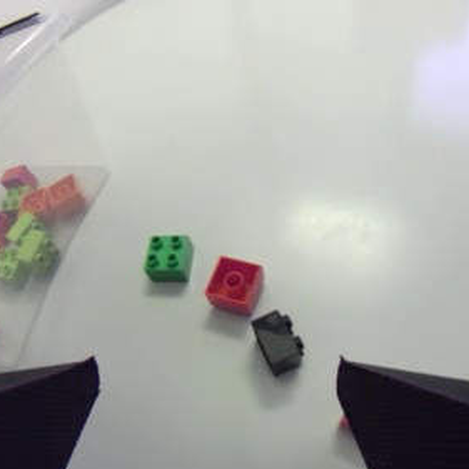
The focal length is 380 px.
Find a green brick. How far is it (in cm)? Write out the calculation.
Location: (169, 259)
Edge pixels: (146, 258), (192, 258)
Size in pixels = 192 - 146 = 46 px
Actual size ≈ 3.6 cm
Distance = focal length × actual size / size in pixels = 380 × 3.6 / 46 = 29.7 cm
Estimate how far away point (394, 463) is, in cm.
7.2
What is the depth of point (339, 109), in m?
0.356
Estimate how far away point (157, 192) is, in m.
0.349
